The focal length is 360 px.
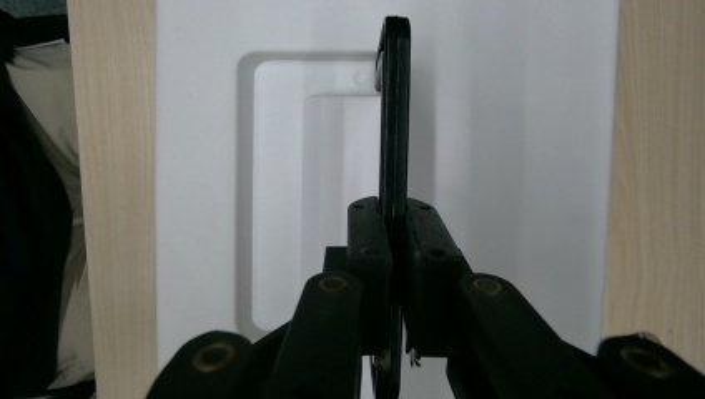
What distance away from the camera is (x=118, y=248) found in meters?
0.31

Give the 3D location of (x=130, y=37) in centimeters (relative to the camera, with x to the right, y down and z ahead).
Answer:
(-18.8, -13.8, 30.5)

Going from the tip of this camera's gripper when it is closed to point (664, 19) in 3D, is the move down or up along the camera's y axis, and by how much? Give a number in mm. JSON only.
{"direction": "up", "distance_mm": 178}

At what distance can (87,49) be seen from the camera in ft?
0.99

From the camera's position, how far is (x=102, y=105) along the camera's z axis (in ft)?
1.00

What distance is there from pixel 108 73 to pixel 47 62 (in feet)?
0.42

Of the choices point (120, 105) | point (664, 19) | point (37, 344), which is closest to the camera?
point (120, 105)

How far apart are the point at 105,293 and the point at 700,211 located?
22.41 inches

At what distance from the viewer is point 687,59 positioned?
34.7 cm

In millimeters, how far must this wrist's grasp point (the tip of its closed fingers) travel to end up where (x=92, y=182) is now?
304

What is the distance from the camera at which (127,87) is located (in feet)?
1.01

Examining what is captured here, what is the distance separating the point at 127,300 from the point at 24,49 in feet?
0.99

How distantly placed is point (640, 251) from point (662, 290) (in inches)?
1.82

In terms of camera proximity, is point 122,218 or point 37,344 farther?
point 37,344

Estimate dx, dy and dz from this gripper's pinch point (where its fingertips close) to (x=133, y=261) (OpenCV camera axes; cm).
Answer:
(-20.0, 4.8, 20.2)

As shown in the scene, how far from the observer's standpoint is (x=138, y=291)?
31.6cm

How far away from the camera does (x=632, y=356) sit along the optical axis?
0.06m

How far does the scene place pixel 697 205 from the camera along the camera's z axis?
35.8 cm

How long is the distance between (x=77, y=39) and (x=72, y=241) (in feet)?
0.71

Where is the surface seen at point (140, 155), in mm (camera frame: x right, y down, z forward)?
(-183, -38, 310)

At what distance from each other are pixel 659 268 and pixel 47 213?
2.020 ft

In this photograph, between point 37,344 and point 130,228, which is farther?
point 37,344

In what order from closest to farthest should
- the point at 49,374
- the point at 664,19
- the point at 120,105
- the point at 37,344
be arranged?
1. the point at 120,105
2. the point at 664,19
3. the point at 37,344
4. the point at 49,374

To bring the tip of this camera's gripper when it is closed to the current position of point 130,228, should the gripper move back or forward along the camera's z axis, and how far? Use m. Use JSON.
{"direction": "forward", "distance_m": 0.200}

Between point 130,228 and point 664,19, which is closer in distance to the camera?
point 130,228

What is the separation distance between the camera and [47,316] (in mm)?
372

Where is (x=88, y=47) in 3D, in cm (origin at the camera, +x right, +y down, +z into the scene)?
(-22.2, -12.8, 30.2)
